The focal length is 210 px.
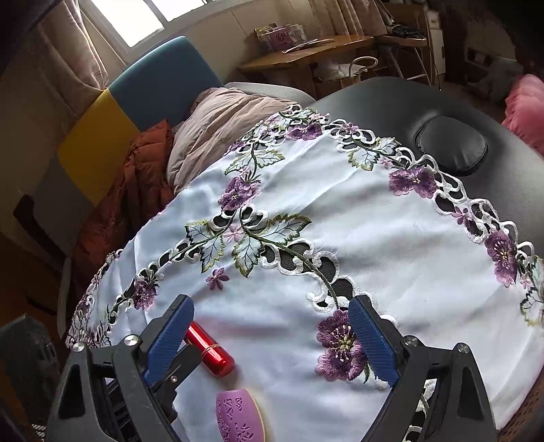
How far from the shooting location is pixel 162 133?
0.54m

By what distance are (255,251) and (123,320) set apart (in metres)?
0.25

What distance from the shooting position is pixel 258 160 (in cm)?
30.5

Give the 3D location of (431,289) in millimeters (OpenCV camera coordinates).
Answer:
(136, 44, 135)

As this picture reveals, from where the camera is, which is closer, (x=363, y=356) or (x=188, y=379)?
(x=363, y=356)

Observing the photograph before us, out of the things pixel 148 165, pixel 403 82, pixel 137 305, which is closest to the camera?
pixel 137 305

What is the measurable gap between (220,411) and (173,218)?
0.29 meters

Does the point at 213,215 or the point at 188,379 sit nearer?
the point at 188,379

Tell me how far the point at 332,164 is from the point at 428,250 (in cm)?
15.6

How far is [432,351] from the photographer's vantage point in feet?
0.18

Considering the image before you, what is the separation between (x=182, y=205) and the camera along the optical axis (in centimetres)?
33.0

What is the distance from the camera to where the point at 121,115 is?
1.785 feet

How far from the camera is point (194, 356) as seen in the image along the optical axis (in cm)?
13.9

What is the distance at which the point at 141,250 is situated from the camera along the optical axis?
31.4 cm

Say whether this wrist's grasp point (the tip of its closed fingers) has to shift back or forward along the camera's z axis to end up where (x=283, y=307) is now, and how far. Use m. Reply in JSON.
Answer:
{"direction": "forward", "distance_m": 0.054}

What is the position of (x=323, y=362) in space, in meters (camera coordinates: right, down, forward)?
(0.043, 0.101, 0.145)

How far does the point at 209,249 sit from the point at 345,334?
185 millimetres

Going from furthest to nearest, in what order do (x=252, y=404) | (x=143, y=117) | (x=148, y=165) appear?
(x=143, y=117) → (x=148, y=165) → (x=252, y=404)

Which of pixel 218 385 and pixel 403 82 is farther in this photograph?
pixel 403 82

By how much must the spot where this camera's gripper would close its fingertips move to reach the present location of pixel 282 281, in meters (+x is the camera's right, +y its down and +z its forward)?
(0.010, 0.006, 0.069)

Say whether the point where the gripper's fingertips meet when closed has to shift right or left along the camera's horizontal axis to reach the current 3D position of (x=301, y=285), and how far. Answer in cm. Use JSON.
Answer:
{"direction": "right", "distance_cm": 2.7}

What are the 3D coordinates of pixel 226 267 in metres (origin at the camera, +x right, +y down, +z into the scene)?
(-0.050, 0.034, 0.231)

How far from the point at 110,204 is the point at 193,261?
1.872 ft

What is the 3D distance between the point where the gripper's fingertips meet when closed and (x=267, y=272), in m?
0.08

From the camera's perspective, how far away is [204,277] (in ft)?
0.78

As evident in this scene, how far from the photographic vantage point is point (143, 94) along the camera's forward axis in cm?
54.3

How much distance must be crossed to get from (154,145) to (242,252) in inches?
19.94
